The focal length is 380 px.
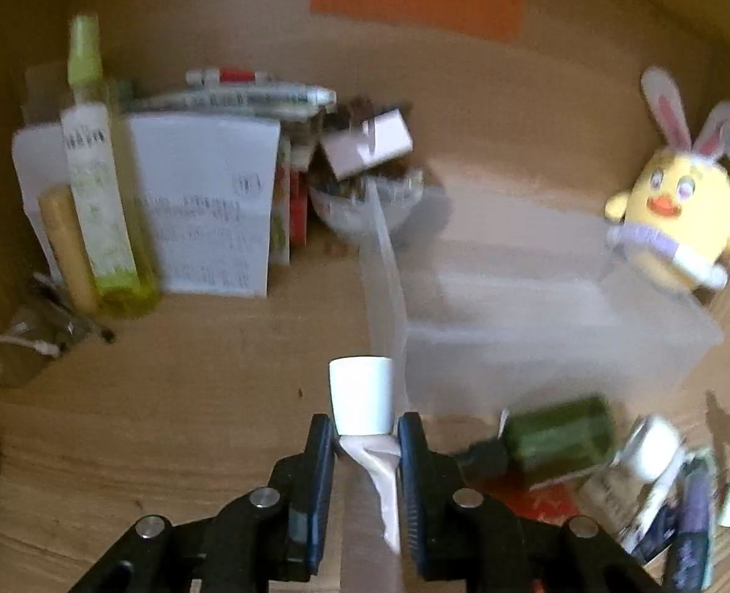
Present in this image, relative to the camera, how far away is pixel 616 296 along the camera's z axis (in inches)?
12.50

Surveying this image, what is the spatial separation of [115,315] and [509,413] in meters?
0.286

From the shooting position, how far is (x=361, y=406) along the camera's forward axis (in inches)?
4.69

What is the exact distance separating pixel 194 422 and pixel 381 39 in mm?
357

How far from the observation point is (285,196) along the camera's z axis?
0.287m

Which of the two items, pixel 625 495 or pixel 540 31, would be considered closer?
pixel 625 495

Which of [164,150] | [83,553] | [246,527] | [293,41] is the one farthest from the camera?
[293,41]

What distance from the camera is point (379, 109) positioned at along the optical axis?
0.305 m

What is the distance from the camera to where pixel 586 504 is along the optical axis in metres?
0.163

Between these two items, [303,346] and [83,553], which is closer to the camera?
[83,553]

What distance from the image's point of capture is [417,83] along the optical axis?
338 mm

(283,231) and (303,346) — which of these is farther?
(283,231)

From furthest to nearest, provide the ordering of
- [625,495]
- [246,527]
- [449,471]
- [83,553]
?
[625,495] → [83,553] → [449,471] → [246,527]

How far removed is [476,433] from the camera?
20.3 centimetres

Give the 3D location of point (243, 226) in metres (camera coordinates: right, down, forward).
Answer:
(-0.083, -0.049, 0.250)

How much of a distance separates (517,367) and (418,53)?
310 mm

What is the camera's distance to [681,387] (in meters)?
0.244

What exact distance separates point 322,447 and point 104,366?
0.661ft

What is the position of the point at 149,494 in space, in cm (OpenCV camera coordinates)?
(-11.1, 9.8, 15.1)

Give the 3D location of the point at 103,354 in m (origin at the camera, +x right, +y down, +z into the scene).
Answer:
(-0.183, 0.036, 0.218)

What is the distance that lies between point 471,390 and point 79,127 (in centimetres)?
27.2

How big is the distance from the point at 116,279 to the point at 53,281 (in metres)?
0.111

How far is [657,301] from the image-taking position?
10.26 inches
